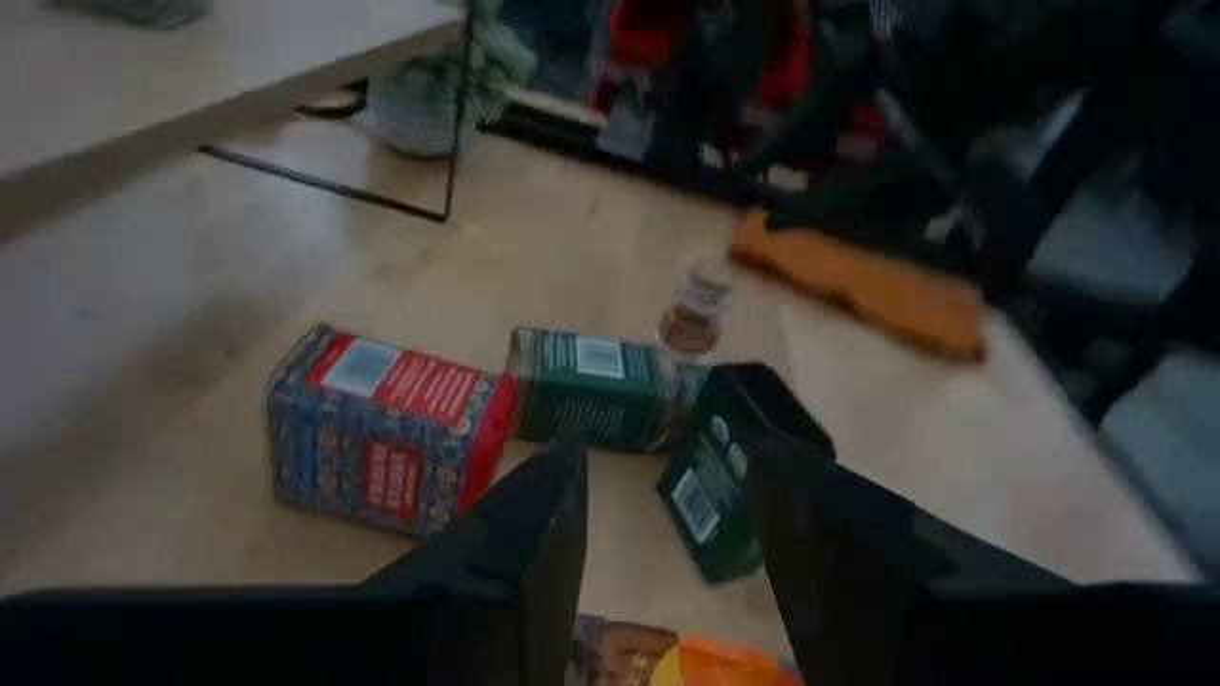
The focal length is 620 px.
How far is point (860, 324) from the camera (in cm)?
51.4
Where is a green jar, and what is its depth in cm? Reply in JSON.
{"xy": [595, 387], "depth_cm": 29.3}
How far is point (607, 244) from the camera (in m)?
0.505
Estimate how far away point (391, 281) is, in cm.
38.7
